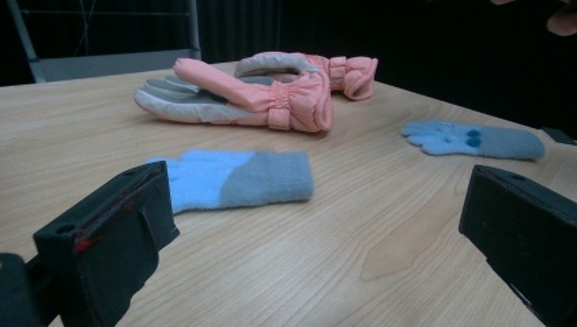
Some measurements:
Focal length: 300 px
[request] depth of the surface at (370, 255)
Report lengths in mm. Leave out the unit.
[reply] 175
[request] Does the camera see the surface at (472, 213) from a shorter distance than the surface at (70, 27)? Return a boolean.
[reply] True
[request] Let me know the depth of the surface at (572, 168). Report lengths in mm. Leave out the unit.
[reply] 289
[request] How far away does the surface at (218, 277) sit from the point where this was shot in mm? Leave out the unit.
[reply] 155
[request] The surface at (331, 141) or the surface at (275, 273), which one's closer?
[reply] surface at (275, 273)
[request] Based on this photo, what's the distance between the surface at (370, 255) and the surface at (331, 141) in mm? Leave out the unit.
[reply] 153
